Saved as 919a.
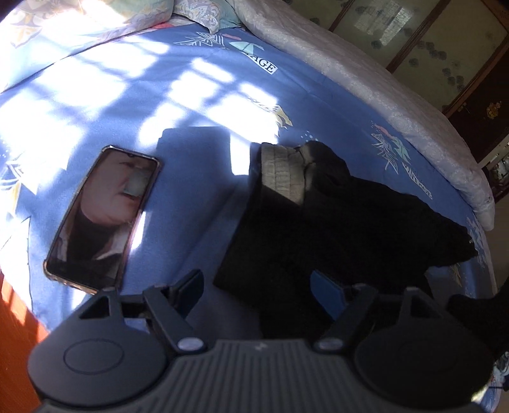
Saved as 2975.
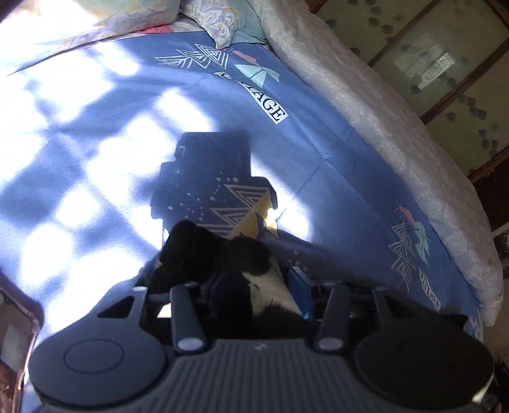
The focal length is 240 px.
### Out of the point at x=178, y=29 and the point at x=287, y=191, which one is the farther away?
point at x=178, y=29

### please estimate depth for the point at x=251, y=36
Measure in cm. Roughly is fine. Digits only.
58

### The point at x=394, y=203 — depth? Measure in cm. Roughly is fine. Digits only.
52

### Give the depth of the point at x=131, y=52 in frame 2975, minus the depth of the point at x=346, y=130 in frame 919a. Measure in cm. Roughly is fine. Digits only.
-21

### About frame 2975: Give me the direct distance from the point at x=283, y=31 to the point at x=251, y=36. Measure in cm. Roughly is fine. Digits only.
11

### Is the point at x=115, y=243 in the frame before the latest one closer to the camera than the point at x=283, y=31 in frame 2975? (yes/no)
Yes.

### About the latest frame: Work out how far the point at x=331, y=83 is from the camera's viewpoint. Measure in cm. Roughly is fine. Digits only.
58

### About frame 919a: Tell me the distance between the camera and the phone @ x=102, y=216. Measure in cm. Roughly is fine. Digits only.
19

